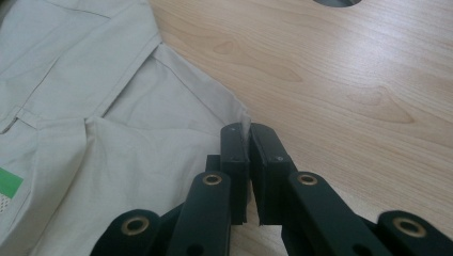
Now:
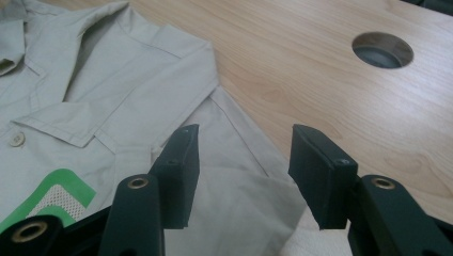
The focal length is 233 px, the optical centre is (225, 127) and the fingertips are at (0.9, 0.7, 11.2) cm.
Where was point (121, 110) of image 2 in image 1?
[46, 83]
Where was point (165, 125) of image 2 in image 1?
[103, 93]
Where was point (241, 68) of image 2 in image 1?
[187, 23]
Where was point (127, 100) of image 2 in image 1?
[53, 72]
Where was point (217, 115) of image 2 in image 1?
[162, 74]
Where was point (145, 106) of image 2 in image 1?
[76, 74]
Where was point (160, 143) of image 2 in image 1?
[100, 113]
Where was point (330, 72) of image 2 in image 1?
[283, 16]
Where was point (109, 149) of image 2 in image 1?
[37, 130]
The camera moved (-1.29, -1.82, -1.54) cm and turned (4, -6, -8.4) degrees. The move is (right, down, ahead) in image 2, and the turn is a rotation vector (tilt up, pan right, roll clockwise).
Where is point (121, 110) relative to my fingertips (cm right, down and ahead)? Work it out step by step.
Same point in image 1: (46, 83)
Lens distortion: small
Without the rotation = (46, 83) rotated by (-4, 6, 8.4) degrees = (90, 80)
Disparity in x = 90 - 121 = -31 px
Pixels from centre = 90 - 225 = -135 px
Depth = (focal length · move right - pixels from centre · move ahead) / disparity = (233 · (-1.29) - (-135) · (-1.54)) / (-31) = (-300.57 - 207.9) / (-31) = -508.47 / (-31) = 16.4 cm
Right of the camera = (x - centre x) · depth / focal length = (121 - 225) · 16.4 / 233 = -7.3 cm
Down from the camera = (y - centre y) · depth / focal length = (110 - 127) · 16.4 / 233 = -1.2 cm
From the fingertips = (right, down, depth) - fingertips = (-7.3, -1.2, 16.4) - (0.9, 0.7, 11.2) = (-8.2, -1.9, 5.2) cm
Would closing now pinch that exact spot? no
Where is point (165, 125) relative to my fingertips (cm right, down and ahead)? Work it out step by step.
Same point in image 1: (103, 93)
Lens distortion: small
Without the rotation = (103, 93) rotated by (-4, 6, 8.4) degrees = (138, 96)
Disparity in y = 96 - 125 = -29 px
Pixels from centre = 96 - 127 = -31 px
Depth = (focal length · move down - pixels from centre · move ahead) / disparity = (233 · (-1.82) - (-31) · (-1.54)) / (-29) = (-424.06 - 47.74) / (-29) = -471.8 / (-29) = 16.3 cm
Right of the camera = (x - centre x) · depth / focal length = (165 - 225) · 16.3 / 233 = -4.2 cm
Down from the camera = (y - centre y) · depth / focal length = (125 - 127) · 16.3 / 233 = -0.1 cm
From the fingertips = (right, down, depth) - fingertips = (-4.2, -0.1, 16.3) - (0.9, 0.7, 11.2) = (-5.1, -0.8, 5.1) cm
Would closing now pinch that exact spot? no
